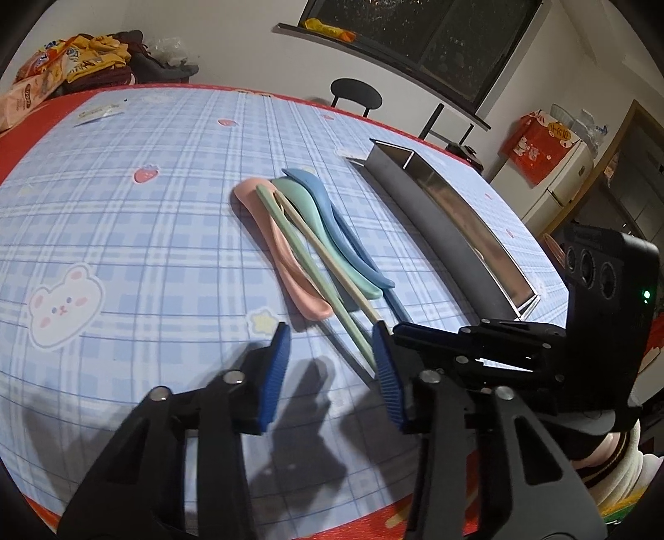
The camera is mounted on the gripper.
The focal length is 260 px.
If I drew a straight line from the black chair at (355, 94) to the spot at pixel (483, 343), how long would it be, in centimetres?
Approximately 116.7 cm.
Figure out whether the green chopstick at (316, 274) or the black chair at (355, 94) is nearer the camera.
The nearer one is the green chopstick.
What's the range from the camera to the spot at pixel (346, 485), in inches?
3.8 in or so.
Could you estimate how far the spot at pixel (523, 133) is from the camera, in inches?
Somewhere near 54.1 in.
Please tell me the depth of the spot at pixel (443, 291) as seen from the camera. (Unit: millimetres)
Approximately 226 mm.
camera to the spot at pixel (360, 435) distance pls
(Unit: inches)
Maybe 4.6 in.
